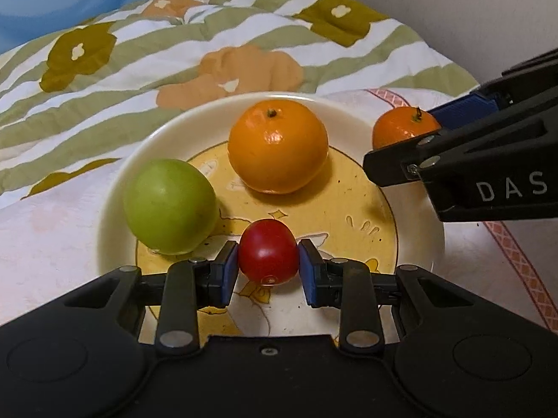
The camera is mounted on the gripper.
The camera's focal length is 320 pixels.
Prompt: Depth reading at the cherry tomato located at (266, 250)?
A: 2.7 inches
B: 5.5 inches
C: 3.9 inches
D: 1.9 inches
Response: B

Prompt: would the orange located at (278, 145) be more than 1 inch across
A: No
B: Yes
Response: B

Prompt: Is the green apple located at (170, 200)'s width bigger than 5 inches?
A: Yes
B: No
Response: B

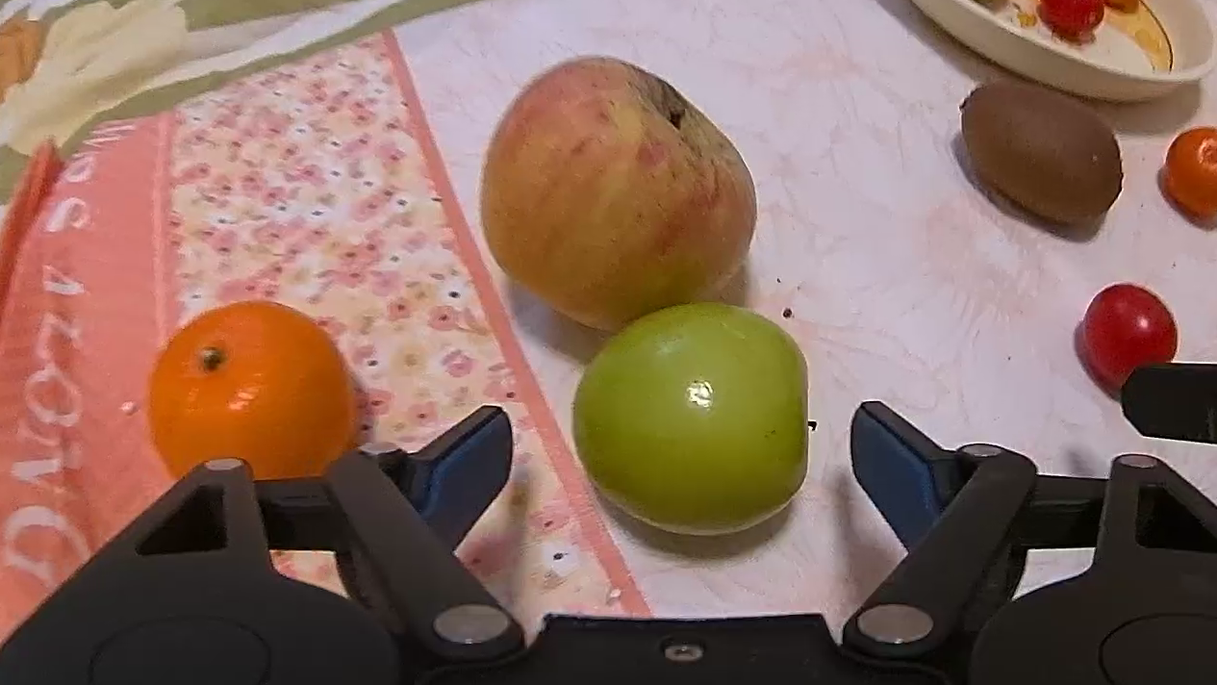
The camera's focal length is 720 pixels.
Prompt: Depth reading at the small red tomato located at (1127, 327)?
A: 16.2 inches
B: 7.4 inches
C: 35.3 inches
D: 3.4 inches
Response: B

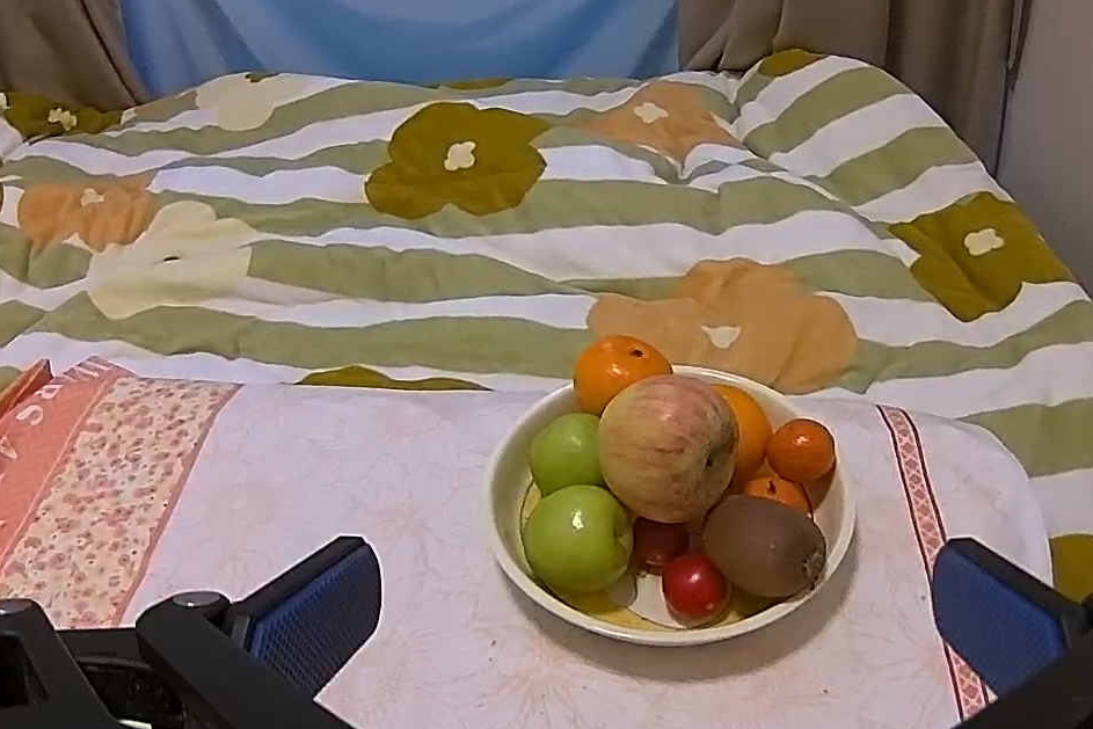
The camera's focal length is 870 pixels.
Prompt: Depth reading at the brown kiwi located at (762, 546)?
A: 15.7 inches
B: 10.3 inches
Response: A

